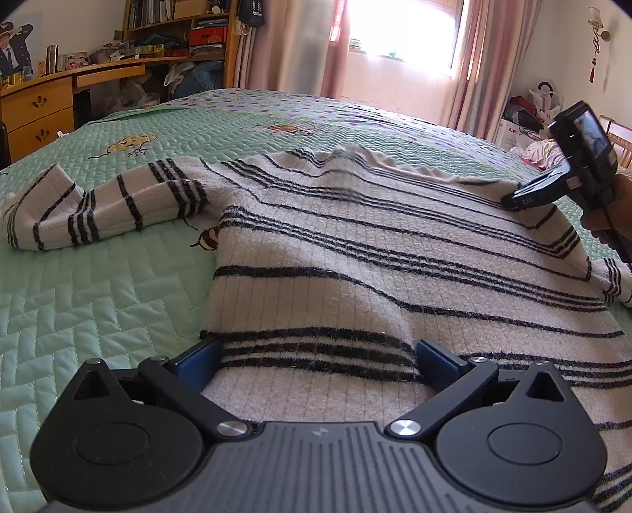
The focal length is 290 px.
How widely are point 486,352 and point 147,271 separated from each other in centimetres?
21.3

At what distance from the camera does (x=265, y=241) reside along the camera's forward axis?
16.9 centimetres

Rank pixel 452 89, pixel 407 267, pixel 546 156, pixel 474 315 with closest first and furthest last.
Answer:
pixel 474 315
pixel 407 267
pixel 546 156
pixel 452 89

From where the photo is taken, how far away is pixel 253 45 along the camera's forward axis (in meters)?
1.646

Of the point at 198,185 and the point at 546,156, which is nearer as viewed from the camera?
the point at 198,185

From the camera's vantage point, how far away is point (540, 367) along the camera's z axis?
7.4cm

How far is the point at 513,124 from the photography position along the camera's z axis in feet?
5.420

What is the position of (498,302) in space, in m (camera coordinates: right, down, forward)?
(0.127, 0.022, 0.183)

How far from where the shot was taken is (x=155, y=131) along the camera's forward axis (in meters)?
0.460

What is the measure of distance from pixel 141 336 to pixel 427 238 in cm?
21.9

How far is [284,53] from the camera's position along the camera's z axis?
165.0 centimetres

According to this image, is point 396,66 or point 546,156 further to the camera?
point 396,66

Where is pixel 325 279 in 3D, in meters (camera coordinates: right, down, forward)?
(0.003, 0.004, 0.151)

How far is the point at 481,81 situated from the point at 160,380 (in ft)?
8.290

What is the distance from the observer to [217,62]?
62.05 inches

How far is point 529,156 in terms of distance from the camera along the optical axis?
3.818 feet

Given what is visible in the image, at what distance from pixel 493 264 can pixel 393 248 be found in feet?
0.314

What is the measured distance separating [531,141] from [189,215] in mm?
2268

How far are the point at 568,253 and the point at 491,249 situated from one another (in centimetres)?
13.3

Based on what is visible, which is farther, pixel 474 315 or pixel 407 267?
pixel 407 267

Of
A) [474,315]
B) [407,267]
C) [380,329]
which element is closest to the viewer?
[380,329]

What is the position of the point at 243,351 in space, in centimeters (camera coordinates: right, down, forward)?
(-3.4, 3.5, 12.4)

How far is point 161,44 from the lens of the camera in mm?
1336
